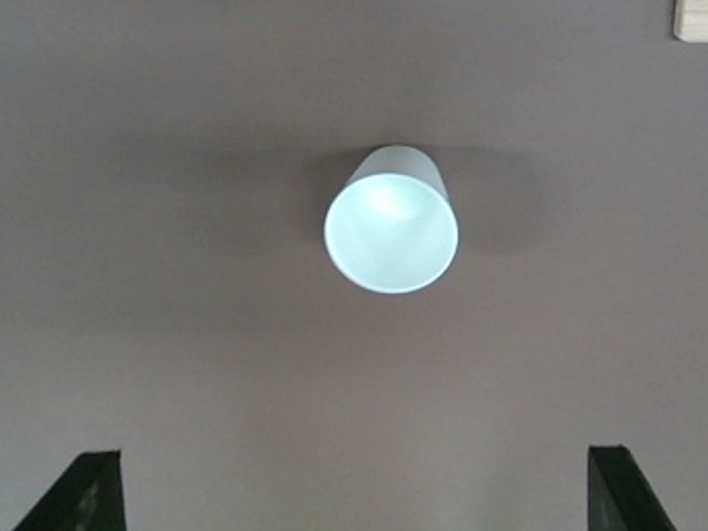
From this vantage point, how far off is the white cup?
52.0 centimeters

